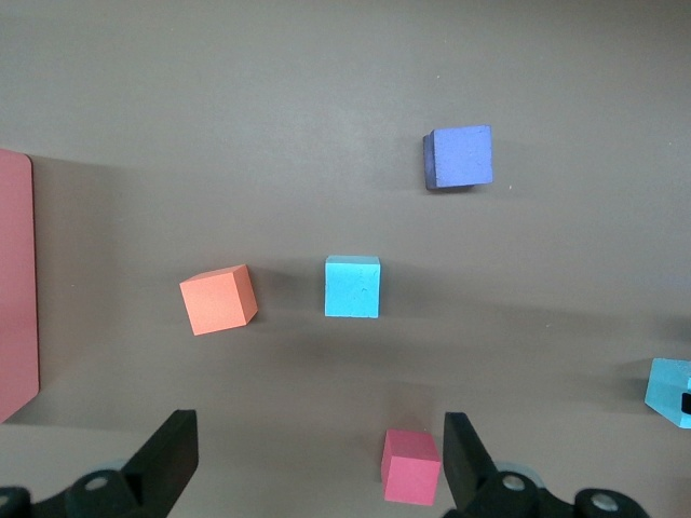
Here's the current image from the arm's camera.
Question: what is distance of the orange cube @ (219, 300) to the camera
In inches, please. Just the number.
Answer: 17.6

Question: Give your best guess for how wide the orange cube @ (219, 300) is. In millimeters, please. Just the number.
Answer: 77

